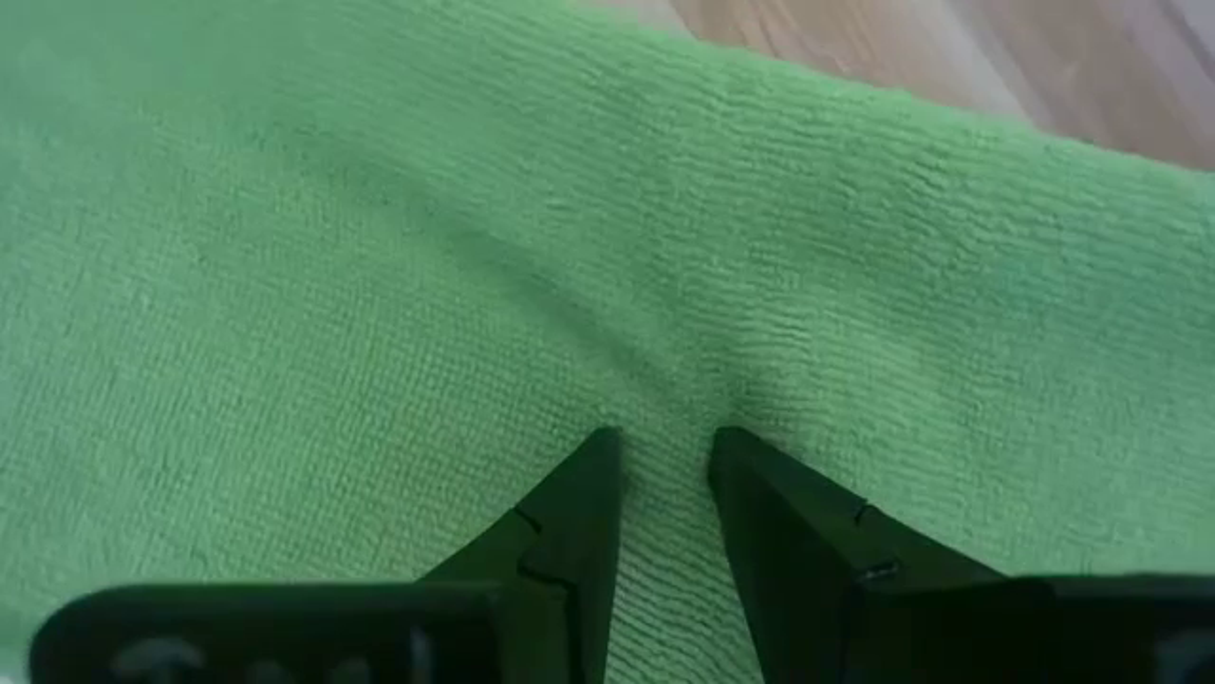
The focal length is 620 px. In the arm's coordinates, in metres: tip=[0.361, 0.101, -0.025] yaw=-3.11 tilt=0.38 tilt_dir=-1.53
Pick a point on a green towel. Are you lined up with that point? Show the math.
Green towel: pixel (420, 234)
Going straight down, the gripper lands at: (671, 450)
Gap right in the picture ≈ -0.046 m
Gap up in the picture ≈ 0.039 m
Picture right, in the arm's axes = (cos(yaw), sin(yaw)) = (cos(-3.11), sin(-3.11)) = (-1.000, -0.032)
Picture up, in the arm's axes = (-sin(yaw), cos(yaw)) = (0.032, -1.000)
Move = gap right * picture right + gap up * picture up = -0.046 * (-1.000, -0.032) + 0.039 * (0.032, -1.000) = (0.047, -0.038) m
Goal = tip + move = (0.361, 0.101) + (0.047, -0.038) = (0.408, 0.063) m
Distance to move = sqrt(0.047^2 + (-0.038)^2) = 0.060 m
Lined up (within 0.02 m)? 0.060 >= 0.02, so no
